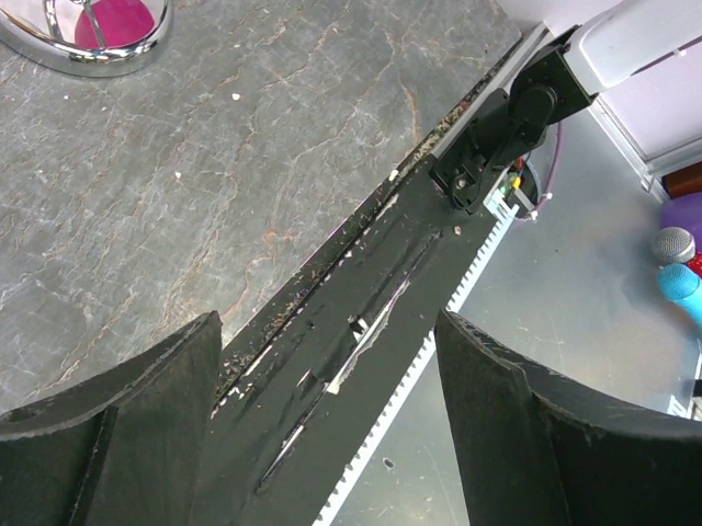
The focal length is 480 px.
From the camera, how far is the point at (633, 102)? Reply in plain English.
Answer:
Looks like 29.3 inches.
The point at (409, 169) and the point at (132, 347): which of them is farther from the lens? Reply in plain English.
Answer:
The point at (409, 169) is deeper.
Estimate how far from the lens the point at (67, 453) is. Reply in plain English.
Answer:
Maybe 2.4 inches.
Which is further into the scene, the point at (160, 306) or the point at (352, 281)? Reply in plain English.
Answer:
The point at (352, 281), by depth.
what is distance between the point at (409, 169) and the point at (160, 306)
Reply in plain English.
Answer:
~11.6 inches
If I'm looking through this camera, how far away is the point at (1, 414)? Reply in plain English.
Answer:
It's roughly 11.0 inches from the lens.
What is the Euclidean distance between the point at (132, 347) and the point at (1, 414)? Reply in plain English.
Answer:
Roughly 3.3 inches.
